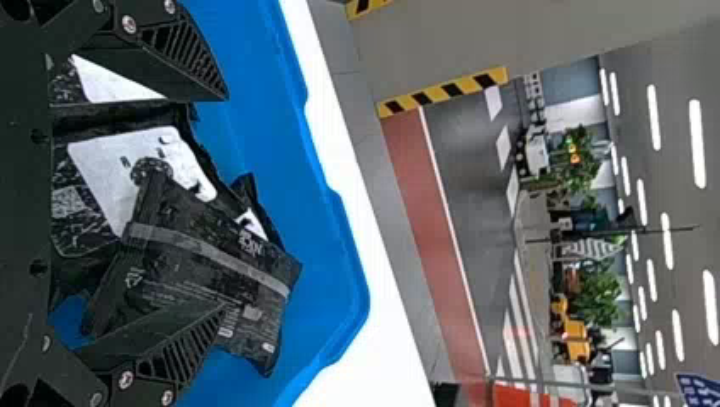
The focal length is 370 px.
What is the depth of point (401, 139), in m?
2.83
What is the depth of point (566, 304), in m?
9.92
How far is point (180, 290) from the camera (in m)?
0.20
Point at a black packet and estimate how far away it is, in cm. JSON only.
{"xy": [189, 258], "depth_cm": 20.2}
